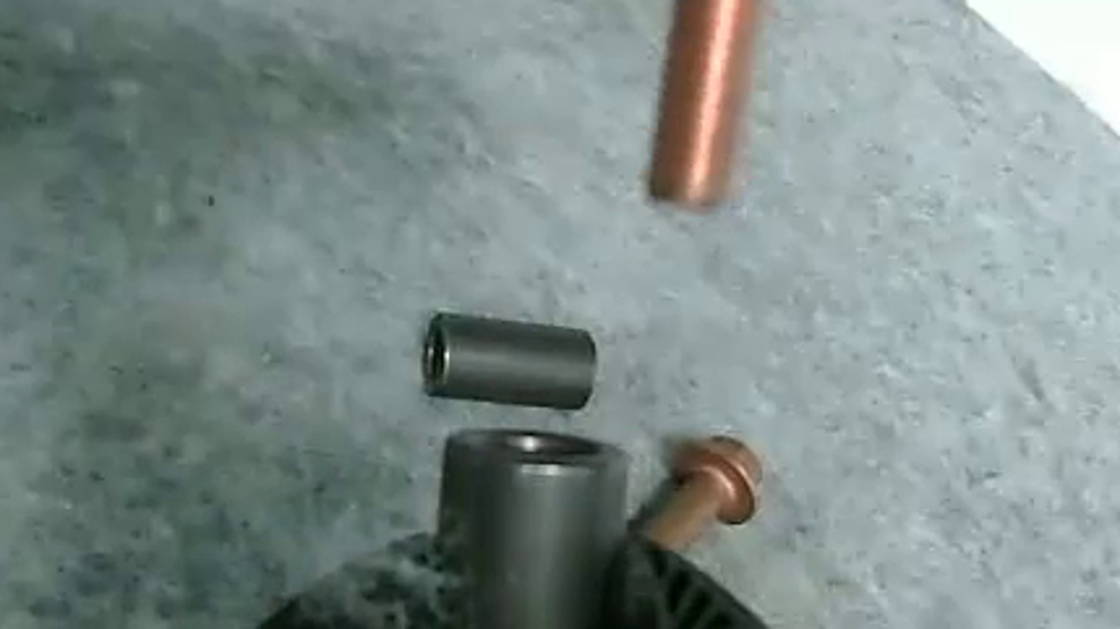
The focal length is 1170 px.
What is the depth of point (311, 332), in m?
0.235
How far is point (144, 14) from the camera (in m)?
0.275
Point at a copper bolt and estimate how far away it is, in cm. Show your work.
Pixel: (719, 471)
Endpoints: (677, 484), (751, 517)
Apparent span = √((751 − 677)² + (517 − 484)²) = 81 px
Physical span ≈ 1.7 cm
Depth = focal length × physical span ÷ apparent span = 1170 × 1.7 ÷ 81 = 24.6 cm
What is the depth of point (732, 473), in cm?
23.7
